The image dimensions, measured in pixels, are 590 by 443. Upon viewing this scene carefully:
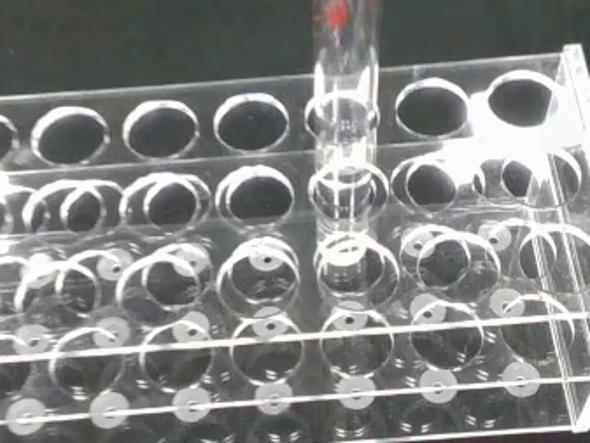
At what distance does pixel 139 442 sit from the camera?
0.305m

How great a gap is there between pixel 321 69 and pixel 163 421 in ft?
0.369

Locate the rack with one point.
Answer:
(167, 312)

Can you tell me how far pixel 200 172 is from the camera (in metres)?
0.297

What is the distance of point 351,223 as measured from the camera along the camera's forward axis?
28.1 centimetres

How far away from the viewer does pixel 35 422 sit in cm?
30.8

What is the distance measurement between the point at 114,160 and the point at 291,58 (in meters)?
0.112

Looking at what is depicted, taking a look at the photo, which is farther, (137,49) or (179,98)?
(137,49)

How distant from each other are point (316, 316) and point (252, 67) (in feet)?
0.473

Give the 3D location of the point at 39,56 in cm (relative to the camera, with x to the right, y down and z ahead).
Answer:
(-9.3, -6.0, 39.2)

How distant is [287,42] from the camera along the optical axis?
392 millimetres

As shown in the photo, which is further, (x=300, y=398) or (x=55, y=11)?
(x=55, y=11)

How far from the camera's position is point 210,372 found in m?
0.284

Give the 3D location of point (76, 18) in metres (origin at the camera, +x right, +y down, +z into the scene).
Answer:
(-0.081, -0.076, 0.403)

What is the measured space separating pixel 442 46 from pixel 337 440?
0.516 feet

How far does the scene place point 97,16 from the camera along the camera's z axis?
40.3 cm

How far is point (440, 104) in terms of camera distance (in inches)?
12.24

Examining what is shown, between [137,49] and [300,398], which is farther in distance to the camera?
[137,49]
